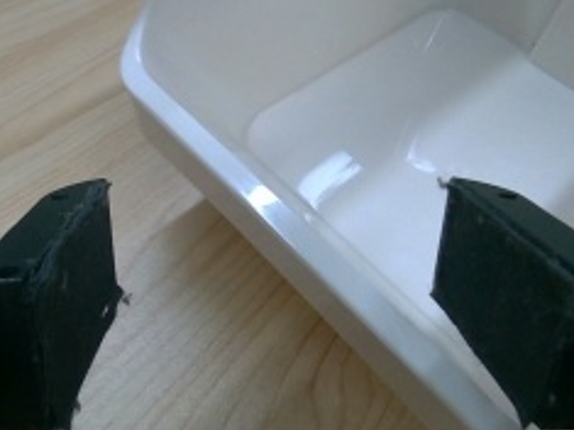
Operator: What is the distance between point [374, 284] and the white tray at pixel [484, 135], measured point to point in centimeters? Format: JSON
Robot: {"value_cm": 12.3}
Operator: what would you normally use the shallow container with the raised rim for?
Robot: holding or carrying things
Operator: So how far away from us is the white tray at pixel [484, 135] in this picture in centimeters? Format: JSON
Robot: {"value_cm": 20.2}
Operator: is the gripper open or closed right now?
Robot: it's open, with a wide gap between the two fingers.
Operator: Which is more close to camera, point [416, 37] or point [20, 213]? Format: JSON
Robot: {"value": "point [20, 213]"}
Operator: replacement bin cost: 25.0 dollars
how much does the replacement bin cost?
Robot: the replacement bin costs 25.0 dollars.
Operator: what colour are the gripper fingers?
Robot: they're a very dark colour, close to black.
